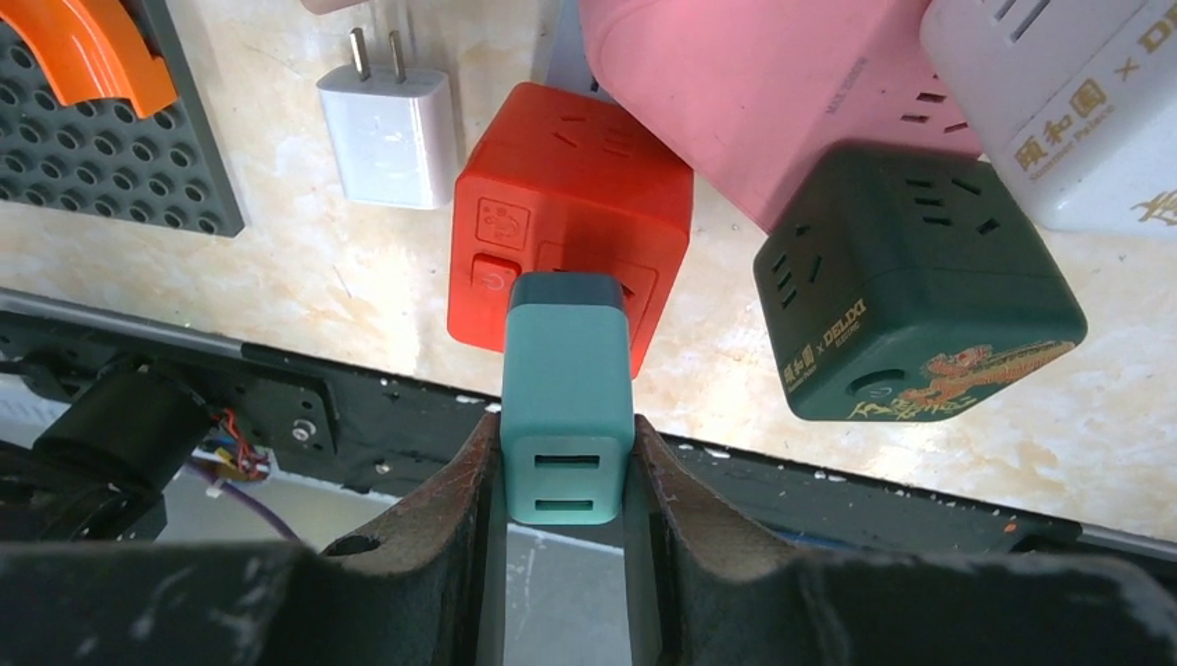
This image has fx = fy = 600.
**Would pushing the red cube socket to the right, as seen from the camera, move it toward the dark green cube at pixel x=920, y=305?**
yes

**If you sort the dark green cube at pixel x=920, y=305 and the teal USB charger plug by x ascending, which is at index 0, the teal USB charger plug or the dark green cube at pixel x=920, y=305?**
the teal USB charger plug

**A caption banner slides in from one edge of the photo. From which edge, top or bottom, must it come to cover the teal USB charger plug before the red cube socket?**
bottom

